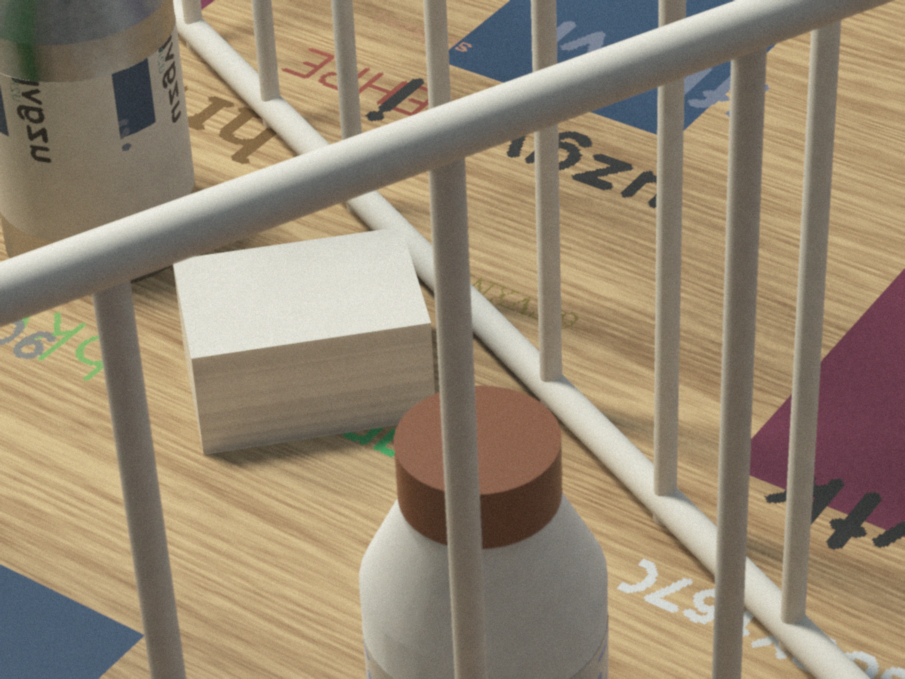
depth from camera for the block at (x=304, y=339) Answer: 0.627 metres.
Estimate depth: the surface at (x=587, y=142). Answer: 0.740 metres.
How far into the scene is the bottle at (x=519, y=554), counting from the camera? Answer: 0.476 metres.
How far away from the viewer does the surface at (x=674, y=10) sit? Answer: 0.530 metres.
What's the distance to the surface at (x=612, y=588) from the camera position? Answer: 0.600 metres.
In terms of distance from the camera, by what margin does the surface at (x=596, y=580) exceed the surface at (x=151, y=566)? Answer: 0.094 metres.
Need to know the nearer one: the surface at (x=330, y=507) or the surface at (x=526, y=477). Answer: The surface at (x=526, y=477).
